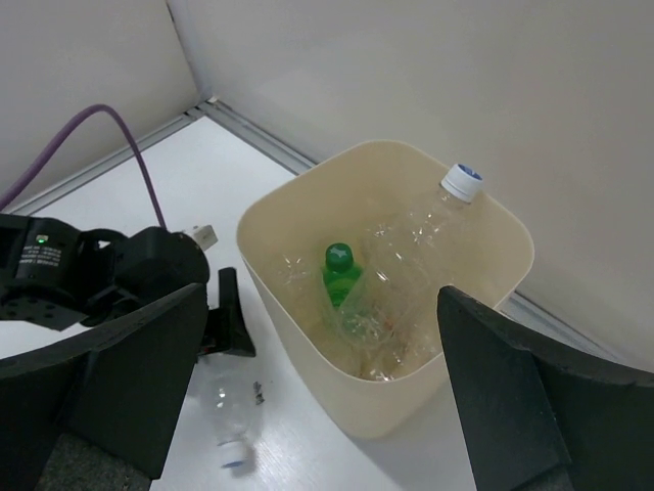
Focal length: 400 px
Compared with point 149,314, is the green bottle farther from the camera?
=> yes
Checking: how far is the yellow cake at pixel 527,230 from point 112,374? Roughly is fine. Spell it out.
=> can't see any yellow cake
